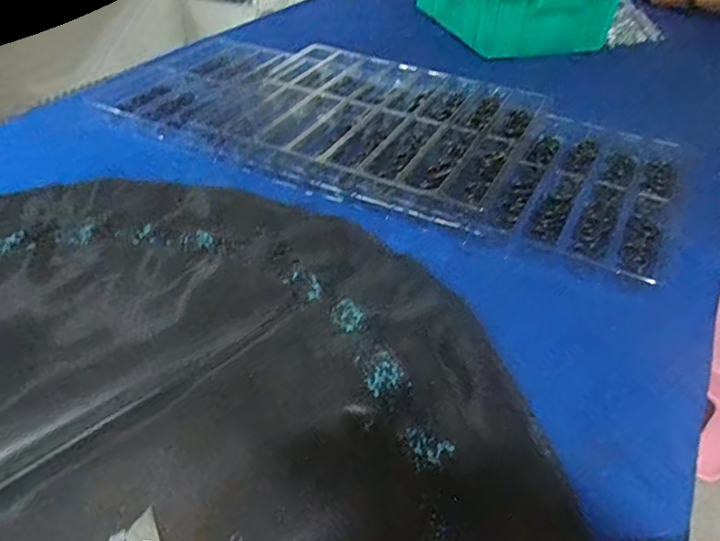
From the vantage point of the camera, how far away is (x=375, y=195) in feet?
2.158

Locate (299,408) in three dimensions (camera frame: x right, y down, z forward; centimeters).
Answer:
(-5.2, 11.7, 45.1)

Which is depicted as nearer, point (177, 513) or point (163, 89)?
point (177, 513)

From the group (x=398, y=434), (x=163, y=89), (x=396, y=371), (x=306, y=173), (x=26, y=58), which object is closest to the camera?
(x=398, y=434)

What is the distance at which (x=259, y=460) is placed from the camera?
422mm

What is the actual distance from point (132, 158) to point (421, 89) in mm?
479

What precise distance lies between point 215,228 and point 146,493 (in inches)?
12.48

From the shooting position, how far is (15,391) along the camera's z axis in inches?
19.00

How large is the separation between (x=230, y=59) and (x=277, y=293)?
634mm

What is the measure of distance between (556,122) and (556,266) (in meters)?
0.323

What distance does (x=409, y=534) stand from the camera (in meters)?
0.379

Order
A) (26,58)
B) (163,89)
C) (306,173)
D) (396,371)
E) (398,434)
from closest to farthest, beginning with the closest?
(398,434) < (396,371) < (306,173) < (163,89) < (26,58)

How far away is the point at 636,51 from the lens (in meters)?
1.167

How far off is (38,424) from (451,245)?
451 mm

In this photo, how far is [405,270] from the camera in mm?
574

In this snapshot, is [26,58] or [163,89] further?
[26,58]

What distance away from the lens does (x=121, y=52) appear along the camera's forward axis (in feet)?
6.736

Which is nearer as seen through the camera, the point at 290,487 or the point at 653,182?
the point at 290,487

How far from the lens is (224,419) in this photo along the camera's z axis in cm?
44.8

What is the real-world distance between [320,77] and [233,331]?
1.854 feet

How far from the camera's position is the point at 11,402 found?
47.3 centimetres

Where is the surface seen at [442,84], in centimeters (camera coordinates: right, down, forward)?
(13.1, -29.5, 84.0)

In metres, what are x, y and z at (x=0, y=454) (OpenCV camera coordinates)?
(-0.289, 0.148, 0.425)
